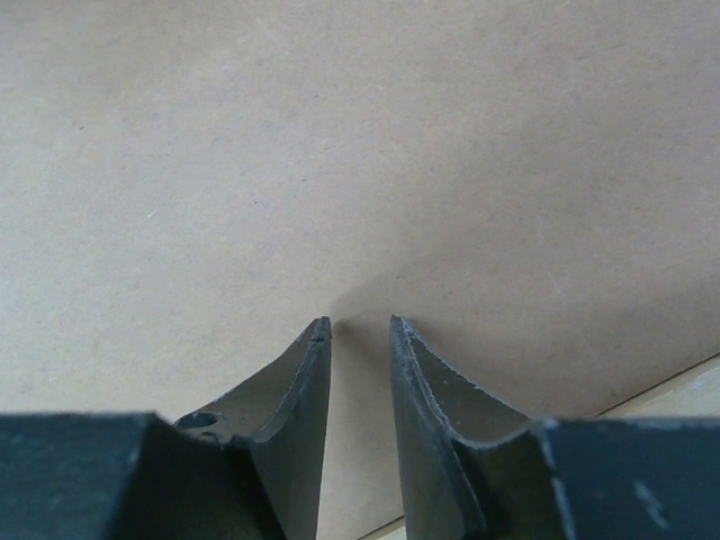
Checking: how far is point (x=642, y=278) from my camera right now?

~14.2 cm.

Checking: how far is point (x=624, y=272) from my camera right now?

~14.3 cm.

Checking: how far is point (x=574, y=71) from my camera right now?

~14.2 cm.

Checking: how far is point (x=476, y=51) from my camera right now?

~14.7 cm.

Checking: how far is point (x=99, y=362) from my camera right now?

~17.3 cm.

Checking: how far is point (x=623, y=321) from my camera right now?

~14.4 cm.

